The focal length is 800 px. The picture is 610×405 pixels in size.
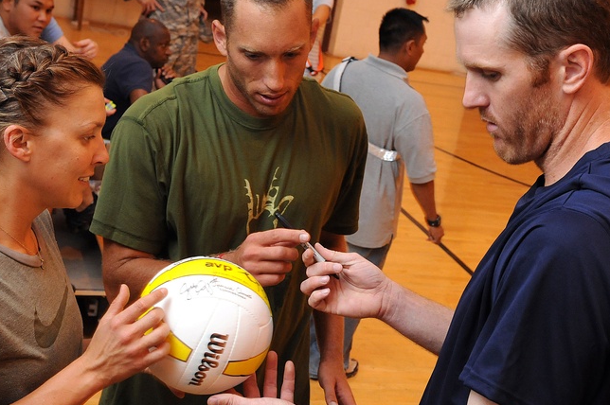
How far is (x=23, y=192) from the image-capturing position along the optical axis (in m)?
1.66

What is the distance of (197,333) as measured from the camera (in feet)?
5.62

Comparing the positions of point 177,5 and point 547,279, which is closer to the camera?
point 547,279

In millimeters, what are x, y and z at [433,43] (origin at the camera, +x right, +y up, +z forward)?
(2221, 2757, 14037)

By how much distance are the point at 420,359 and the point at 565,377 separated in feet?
11.7

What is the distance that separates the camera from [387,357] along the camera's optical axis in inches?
184

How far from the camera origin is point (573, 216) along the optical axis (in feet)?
4.13

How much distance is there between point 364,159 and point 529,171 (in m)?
7.76

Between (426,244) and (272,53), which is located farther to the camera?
(426,244)

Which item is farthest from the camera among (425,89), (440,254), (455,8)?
(425,89)

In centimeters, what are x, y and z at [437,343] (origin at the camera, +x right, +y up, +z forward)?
(31, -33, 185)

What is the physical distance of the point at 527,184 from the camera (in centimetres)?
863

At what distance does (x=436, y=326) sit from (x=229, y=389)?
520mm

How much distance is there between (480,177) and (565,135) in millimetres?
7300

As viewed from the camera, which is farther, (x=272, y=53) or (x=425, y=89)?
(x=425, y=89)

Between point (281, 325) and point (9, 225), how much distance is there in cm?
79

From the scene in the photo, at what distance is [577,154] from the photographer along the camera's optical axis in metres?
1.44

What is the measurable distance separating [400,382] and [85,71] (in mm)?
3129

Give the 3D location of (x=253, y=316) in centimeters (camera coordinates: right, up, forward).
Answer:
(-12, -26, 180)

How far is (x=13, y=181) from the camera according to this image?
165 centimetres

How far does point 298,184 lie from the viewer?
82.2 inches

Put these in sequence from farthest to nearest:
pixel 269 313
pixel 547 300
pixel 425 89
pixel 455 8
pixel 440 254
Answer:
1. pixel 425 89
2. pixel 440 254
3. pixel 269 313
4. pixel 455 8
5. pixel 547 300

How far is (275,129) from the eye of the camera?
2.08m
